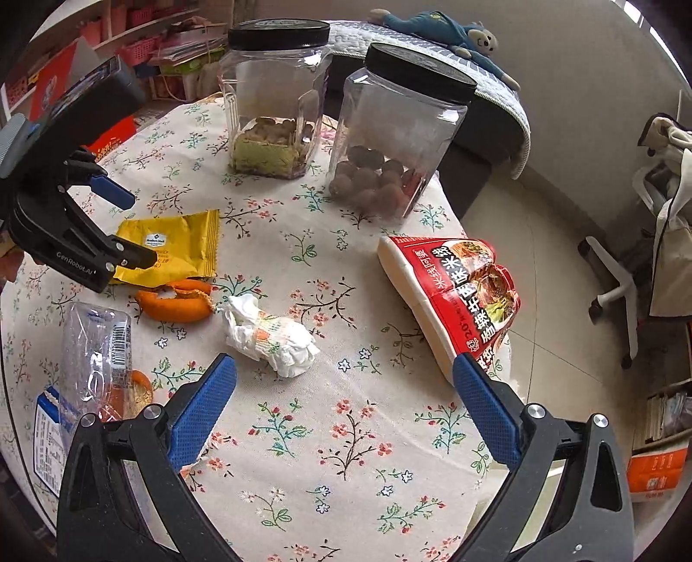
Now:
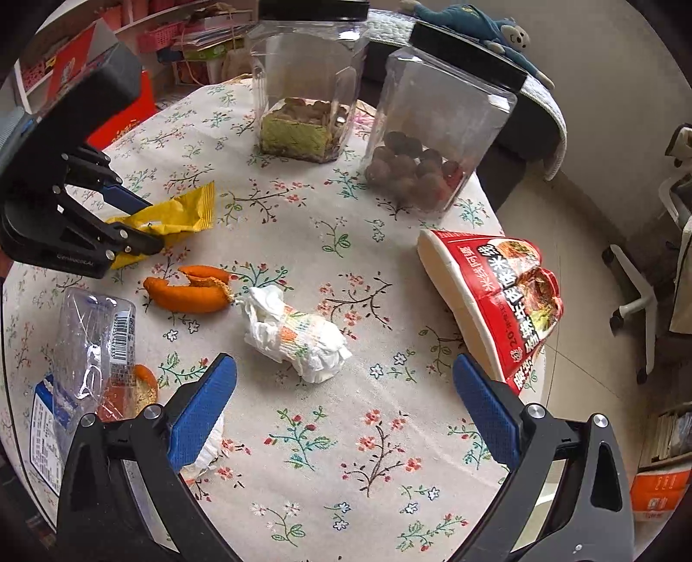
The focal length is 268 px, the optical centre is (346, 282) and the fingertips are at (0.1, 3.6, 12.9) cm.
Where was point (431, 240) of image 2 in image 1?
[388, 246]
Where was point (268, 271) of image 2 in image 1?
[245, 281]
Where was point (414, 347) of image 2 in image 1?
[378, 343]
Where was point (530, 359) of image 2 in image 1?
[490, 349]
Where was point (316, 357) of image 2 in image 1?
[287, 353]
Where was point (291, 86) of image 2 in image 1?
[261, 108]
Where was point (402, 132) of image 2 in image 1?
[363, 145]
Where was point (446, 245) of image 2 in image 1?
[401, 250]
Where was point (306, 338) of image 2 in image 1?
[278, 337]
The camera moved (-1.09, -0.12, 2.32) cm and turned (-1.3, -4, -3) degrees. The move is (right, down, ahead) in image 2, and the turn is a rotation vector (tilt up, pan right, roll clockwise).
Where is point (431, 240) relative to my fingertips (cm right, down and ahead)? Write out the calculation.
Match in image 1: (388, 246)
Lens distortion: too large to triangulate
Depth by eye ≈ 18.2 cm
Right of the camera ≈ 6.1 cm
Down from the camera ≈ -3.0 cm
Offset = (right, down, depth) - fingertips = (6.1, -3.0, 18.2) - (0.1, 3.6, 12.9) = (6.0, -6.6, 5.3) cm
If I closed now, would that point be between the fingertips? no
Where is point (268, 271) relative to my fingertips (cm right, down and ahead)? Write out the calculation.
Match in image 1: (245, 281)
Lens distortion: small
With the camera's turn undone = (245, 281) rotated by (1.3, 4, 3) degrees = (266, 270)
Parallax in x = 266 - 268 = -2 px, too small to triangulate
Depth by eye ≈ 18.6 cm
Right of the camera = (x - centre x) · depth / focal length = (268 - 346) · 18.6 / 268 = -5.4 cm
Down from the camera = (y - centre y) · depth / focal length = (271 - 282) · 18.6 / 268 = -0.8 cm
Offset = (right, down, depth) - fingertips = (-5.4, -0.8, 18.6) - (0.1, 3.6, 12.9) = (-5.5, -4.4, 5.7) cm
If I closed now, would that point be between the fingertips? no
